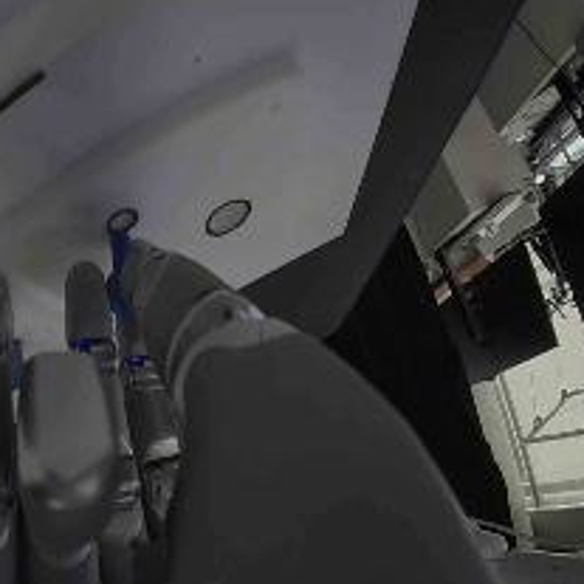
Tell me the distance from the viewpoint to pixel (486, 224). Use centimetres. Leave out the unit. 159.1
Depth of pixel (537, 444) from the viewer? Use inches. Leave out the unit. 126.4
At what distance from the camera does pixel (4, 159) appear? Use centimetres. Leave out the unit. 8.5
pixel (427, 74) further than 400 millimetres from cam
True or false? false
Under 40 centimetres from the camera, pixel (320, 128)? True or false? true
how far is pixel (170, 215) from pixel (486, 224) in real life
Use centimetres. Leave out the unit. 171.9
